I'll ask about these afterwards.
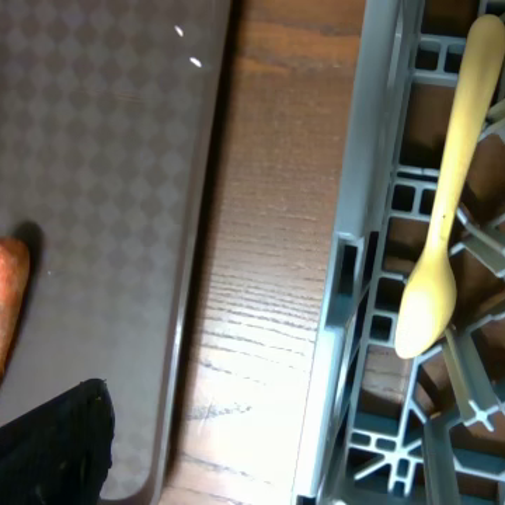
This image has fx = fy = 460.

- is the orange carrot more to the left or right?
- Left.
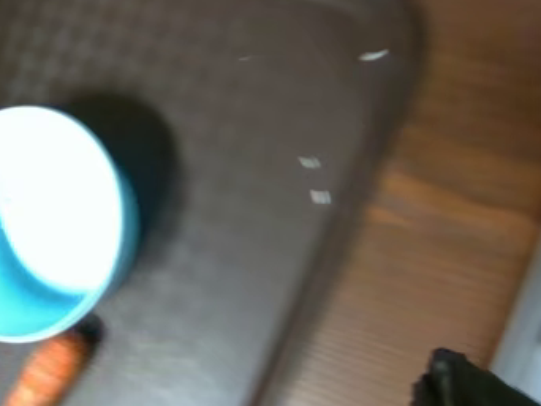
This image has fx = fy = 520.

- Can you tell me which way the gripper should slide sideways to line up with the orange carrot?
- Left.
